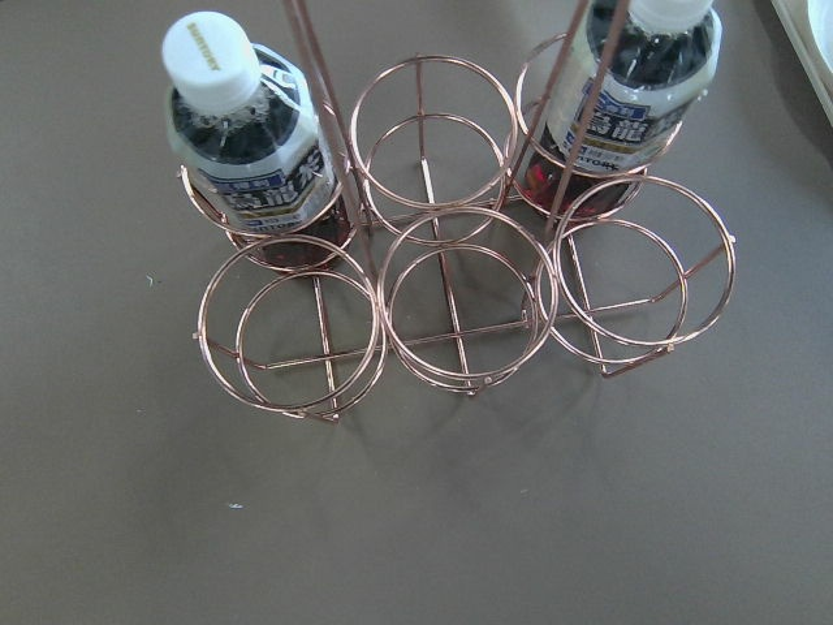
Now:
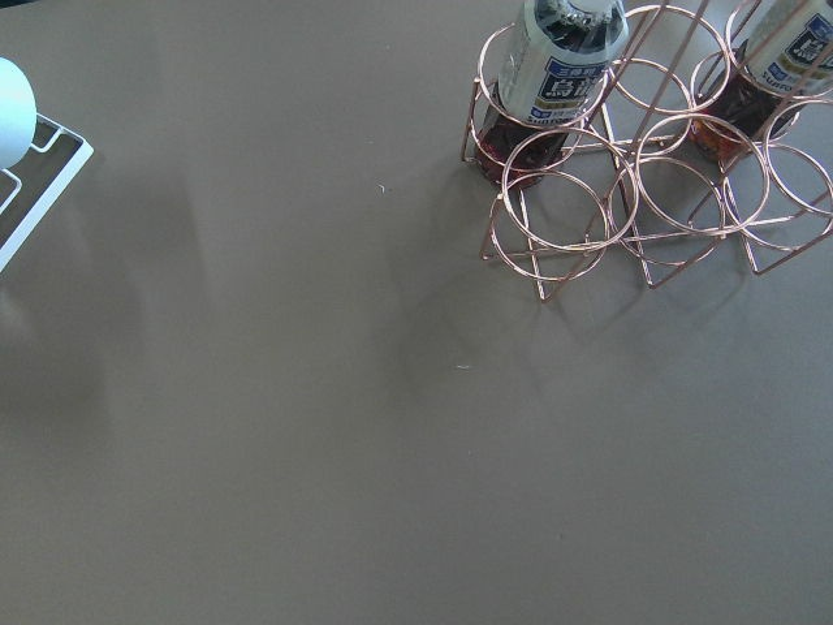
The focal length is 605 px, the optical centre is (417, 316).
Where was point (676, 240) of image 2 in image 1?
[503, 333]
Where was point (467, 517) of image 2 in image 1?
out of view
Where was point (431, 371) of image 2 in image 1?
[196, 514]
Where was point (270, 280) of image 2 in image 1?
[11, 403]
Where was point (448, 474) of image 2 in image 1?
out of view
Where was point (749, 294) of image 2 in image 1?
[595, 400]
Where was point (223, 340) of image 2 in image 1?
out of view
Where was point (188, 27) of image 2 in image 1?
out of view
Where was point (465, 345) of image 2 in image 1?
[239, 479]
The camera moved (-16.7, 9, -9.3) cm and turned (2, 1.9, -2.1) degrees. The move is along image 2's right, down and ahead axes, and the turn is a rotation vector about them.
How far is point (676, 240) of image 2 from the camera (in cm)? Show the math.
In image 1: (503, 333)
Lens distortion: small
Corrected for the turn = (503, 333) rotated by (-2, -1.9, 2.1) degrees = (482, 357)
Disparity in x = 482 − 676 = -194 px
Pixels from centre = 482 − 417 = 65 px
Depth = (focal length × move right − pixels from centre × move ahead) ÷ disparity = (605 × (-16.7) − 65 × (-9.3)) ÷ (-194) = (-10103.5 − (-604.5)) ÷ (-194) = -9499 ÷ (-194) = 49.0 cm
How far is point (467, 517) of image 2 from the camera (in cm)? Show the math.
In image 1: out of view, so can't triangulate
Estimated depth ≈ 43.7 cm
